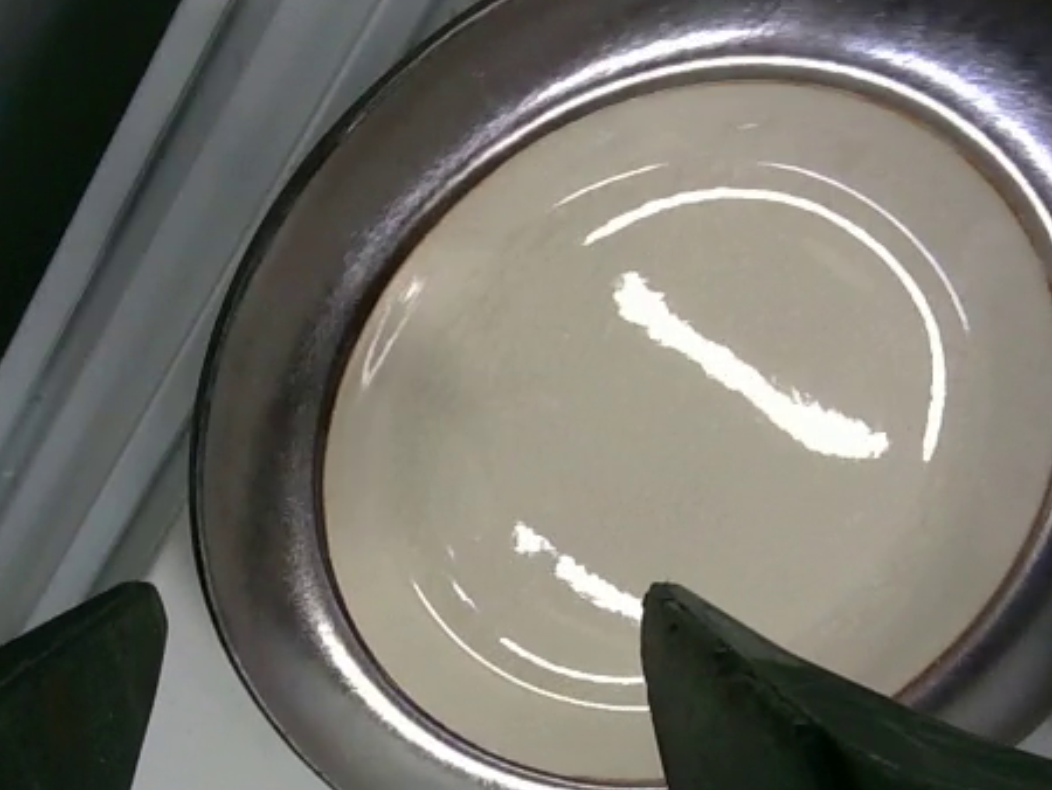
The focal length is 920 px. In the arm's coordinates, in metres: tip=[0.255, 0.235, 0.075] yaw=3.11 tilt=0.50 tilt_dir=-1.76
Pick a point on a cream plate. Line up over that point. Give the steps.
Cream plate: at (707, 372)
Where the gripper would land: (382, 459)
Error right in the picture ≈ 0.079 m
Error up in the picture ≈ 0.016 m
Picture right, in the arm's axes = (cos(yaw), sin(yaw)) = (cos(3.11), sin(3.11)) = (-1.000, 0.032)
Picture up, in the arm's axes = (-sin(yaw), cos(yaw)) = (-0.032, -1.000)
Move = error right * picture right + error up * picture up = 0.079 * (-1.000, 0.032) + 0.016 * (-0.032, -1.000) = (-0.080, -0.013) m
Target = tip + move = (0.255, 0.235) + (-0.080, -0.013) = (0.175, 0.222) m
Length of the move = sqrt((-0.080)^2 + (-0.013)^2) = 0.081 m
Lined up before moving (within 0.02 m)? 0.081 >= 0.02, so no
